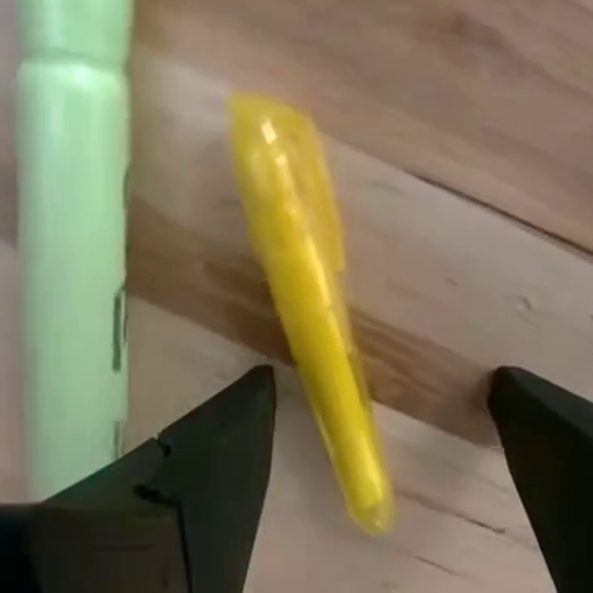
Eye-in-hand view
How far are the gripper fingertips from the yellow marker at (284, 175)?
49 millimeters
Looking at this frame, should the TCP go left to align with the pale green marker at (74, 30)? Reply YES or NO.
YES
